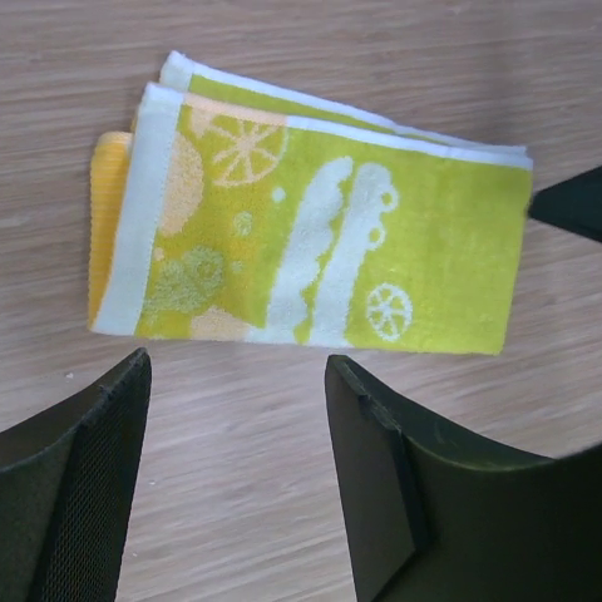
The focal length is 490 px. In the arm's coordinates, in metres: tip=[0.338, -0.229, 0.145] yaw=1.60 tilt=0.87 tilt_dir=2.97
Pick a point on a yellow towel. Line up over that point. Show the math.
Yellow towel: pixel (272, 226)
Going straight down, the gripper lands at: (196, 332)
Offset right in the image ≈ 0.043 m
Offset up in the image ≈ 0.058 m
Image right, in the arm's axes = (cos(yaw), sin(yaw)) = (cos(1.60), sin(1.60)) = (-0.029, 1.000)
Image up, in the arm's axes = (-sin(yaw), cos(yaw)) = (-1.000, -0.029)
Move = offset right * image right + offset up * image up = 0.043 * (-0.029, 1.000) + 0.058 * (-1.000, -0.029) = (-0.059, 0.041) m
Target = tip + move = (0.338, -0.229) + (-0.059, 0.041) = (0.279, -0.188) m
Length of the move = sqrt((-0.059)^2 + 0.041^2) = 0.072 m
Already lined up (within 0.02 m)? 0.072 >= 0.02, so no
